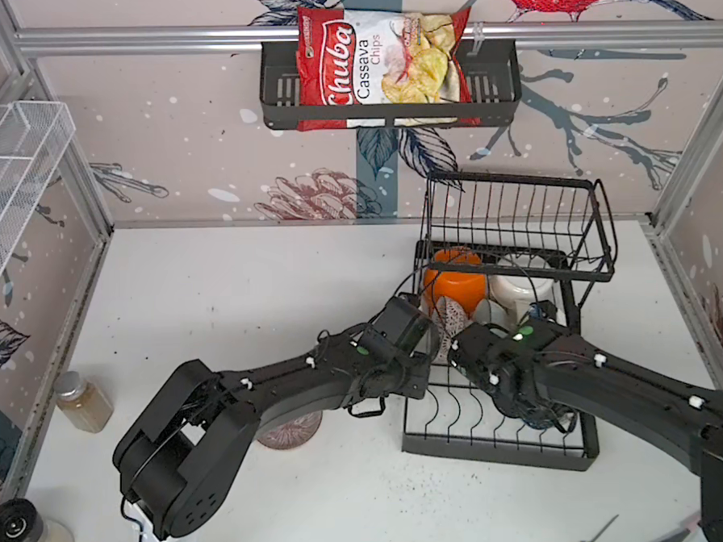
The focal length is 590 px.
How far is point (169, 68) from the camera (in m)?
1.016
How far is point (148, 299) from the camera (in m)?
1.125
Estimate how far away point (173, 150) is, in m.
1.124
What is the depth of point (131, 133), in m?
1.119
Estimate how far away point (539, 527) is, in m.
0.845
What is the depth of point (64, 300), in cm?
115.5
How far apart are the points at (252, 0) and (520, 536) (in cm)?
90.4
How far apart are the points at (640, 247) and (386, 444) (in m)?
0.687
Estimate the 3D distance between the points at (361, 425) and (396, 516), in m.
0.144
